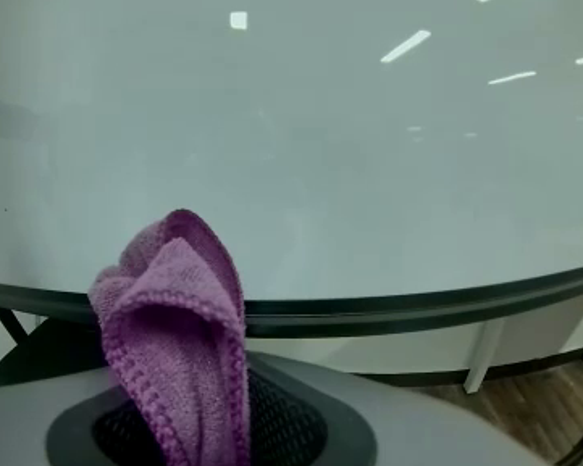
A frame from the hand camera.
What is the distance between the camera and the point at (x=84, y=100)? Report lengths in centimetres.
21.9 cm
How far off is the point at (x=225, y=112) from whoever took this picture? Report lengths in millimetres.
265 mm
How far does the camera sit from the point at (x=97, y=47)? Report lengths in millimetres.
205 mm
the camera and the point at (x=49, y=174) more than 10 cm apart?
yep
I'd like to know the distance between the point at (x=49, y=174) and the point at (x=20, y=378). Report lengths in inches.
23.8 in
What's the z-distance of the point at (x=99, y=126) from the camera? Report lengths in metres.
0.233 m
